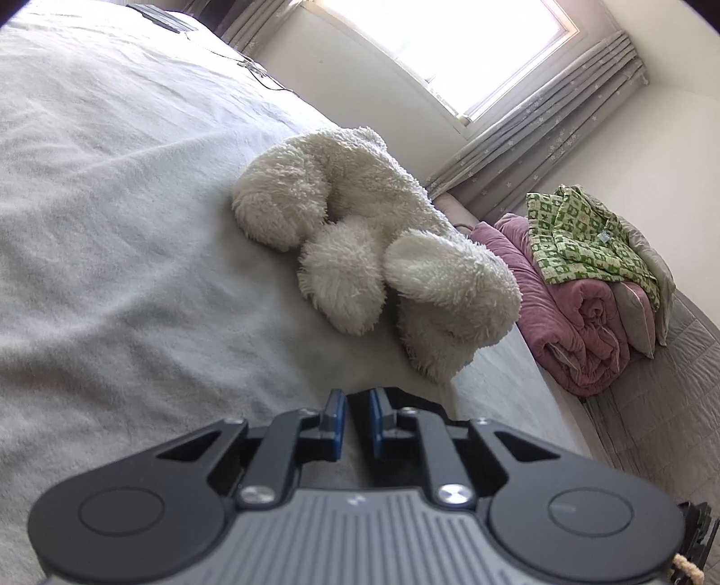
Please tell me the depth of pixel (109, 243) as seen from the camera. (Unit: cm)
12.9

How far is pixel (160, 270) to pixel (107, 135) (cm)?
14.2

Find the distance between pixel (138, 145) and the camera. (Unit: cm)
18.9

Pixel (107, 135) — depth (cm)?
16.9

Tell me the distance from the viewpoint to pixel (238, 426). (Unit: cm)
8.5

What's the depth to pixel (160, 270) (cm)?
14.6

